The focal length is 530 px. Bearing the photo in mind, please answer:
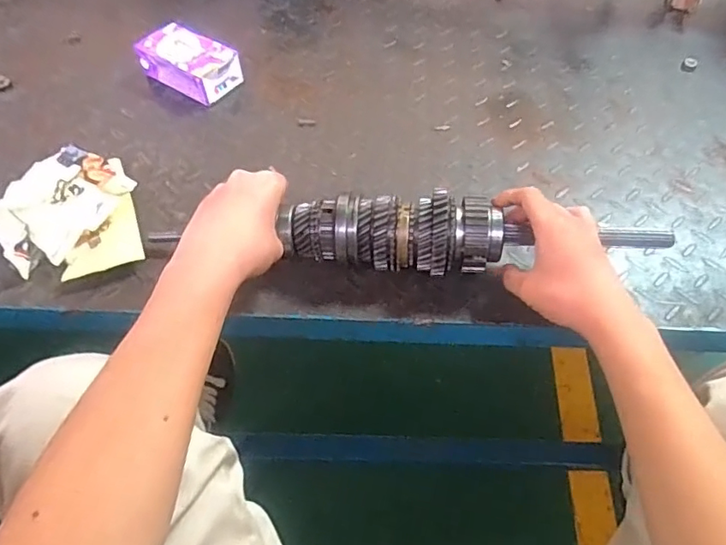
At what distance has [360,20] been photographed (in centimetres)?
75.8

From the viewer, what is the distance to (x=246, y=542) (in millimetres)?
384

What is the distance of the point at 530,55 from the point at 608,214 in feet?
0.96

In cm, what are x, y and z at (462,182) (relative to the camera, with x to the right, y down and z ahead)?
(11.1, -10.0, 57.6)

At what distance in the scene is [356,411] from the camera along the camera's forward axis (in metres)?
0.89

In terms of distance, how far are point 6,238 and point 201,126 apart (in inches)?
9.17

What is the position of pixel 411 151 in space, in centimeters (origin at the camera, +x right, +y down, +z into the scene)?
(5.6, -13.9, 60.4)

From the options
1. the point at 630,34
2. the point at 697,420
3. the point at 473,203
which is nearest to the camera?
the point at 697,420

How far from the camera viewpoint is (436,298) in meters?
0.49

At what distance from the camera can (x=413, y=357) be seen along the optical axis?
0.90 m

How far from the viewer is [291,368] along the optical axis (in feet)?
2.89

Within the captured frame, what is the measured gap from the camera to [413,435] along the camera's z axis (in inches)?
34.86

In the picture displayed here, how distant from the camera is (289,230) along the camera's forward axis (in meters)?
0.48

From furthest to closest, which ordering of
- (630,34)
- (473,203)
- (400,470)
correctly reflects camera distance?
(400,470) > (630,34) > (473,203)

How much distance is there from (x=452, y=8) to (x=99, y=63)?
49.1 cm

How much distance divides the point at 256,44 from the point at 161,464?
582mm

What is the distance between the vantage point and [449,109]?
25.72 inches

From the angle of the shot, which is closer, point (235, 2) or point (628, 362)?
point (628, 362)

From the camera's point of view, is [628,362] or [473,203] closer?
[628,362]

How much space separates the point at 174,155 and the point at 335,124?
0.18 metres

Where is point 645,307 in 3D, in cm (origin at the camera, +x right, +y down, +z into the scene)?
(26.6, 3.3, 47.6)

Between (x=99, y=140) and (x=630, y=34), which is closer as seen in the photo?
(x=99, y=140)
